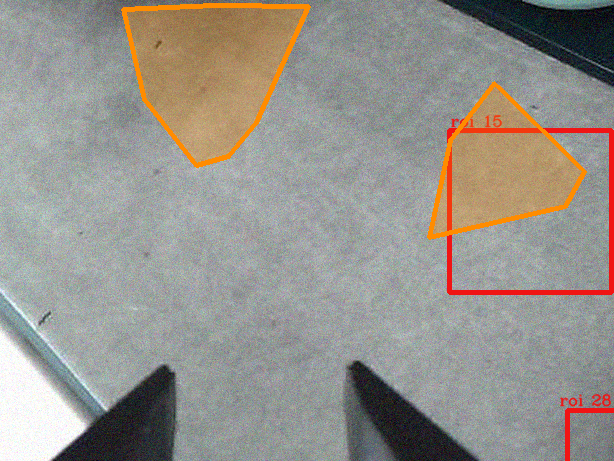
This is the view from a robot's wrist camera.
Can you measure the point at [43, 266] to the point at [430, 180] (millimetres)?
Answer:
~195 mm.
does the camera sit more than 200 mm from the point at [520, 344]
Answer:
Yes.
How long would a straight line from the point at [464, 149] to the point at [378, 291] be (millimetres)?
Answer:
~74 mm.
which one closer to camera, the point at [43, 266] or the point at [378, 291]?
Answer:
The point at [378, 291].
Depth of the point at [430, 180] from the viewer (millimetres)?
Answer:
~316 mm.
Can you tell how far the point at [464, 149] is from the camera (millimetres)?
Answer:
~318 mm.
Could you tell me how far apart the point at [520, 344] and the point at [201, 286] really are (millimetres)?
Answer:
~139 mm.
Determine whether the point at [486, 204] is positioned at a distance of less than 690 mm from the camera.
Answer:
Yes.
